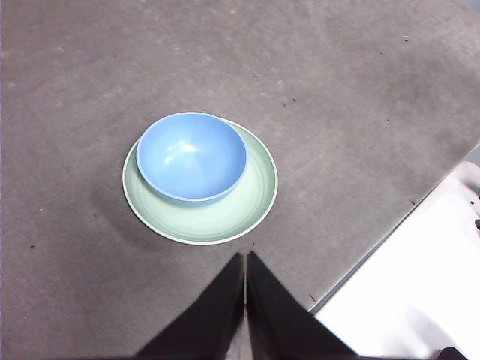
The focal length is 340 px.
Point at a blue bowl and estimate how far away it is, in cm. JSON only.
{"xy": [192, 159], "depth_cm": 48.2}
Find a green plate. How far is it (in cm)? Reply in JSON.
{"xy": [217, 223], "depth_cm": 43.3}
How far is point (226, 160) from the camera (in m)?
0.47
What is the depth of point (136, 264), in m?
0.39
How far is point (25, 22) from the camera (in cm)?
58.0
